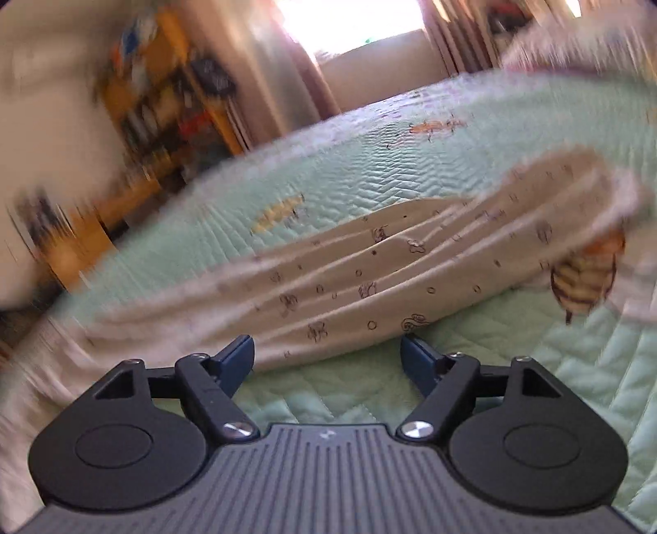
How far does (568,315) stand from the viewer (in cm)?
11.7

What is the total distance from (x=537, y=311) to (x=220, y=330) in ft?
0.63

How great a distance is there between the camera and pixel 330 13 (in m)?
1.83

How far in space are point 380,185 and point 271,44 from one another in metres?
2.23

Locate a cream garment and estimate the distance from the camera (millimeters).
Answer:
(369, 270), 184 millimeters

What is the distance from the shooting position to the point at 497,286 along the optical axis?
151 mm

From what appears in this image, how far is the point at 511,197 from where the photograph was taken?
196mm

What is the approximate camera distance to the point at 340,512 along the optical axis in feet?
0.12

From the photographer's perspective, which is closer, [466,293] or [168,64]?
[466,293]

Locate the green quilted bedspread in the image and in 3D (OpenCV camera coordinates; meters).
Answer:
(369, 164), at (0.061, -0.163, 0.453)

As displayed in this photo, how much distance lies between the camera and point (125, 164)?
2.17m

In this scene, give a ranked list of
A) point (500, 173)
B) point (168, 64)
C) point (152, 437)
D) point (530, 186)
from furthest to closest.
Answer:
point (168, 64)
point (500, 173)
point (530, 186)
point (152, 437)

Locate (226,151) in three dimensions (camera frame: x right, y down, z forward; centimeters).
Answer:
(-78.9, -89.4, 212.0)

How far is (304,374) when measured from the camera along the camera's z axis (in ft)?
0.51

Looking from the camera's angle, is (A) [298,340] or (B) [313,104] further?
(B) [313,104]

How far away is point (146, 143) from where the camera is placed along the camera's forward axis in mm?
2123

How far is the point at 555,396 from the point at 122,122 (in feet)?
10.05

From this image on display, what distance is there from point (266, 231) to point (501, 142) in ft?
1.08

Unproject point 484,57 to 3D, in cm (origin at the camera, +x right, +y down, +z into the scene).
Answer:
(106.8, -146.2, 153.9)
